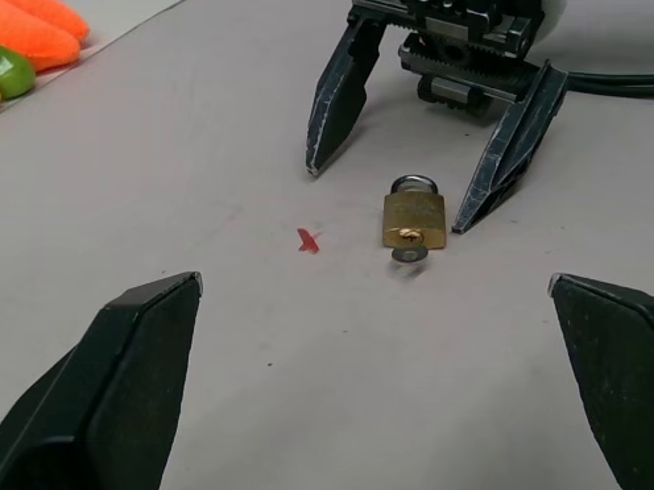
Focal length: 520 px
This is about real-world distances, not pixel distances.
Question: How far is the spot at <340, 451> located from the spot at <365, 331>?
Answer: roughly 4.2 centimetres

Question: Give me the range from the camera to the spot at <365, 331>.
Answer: Roughly 16.5 centimetres from the viewpoint.

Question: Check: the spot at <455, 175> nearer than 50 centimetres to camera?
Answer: yes

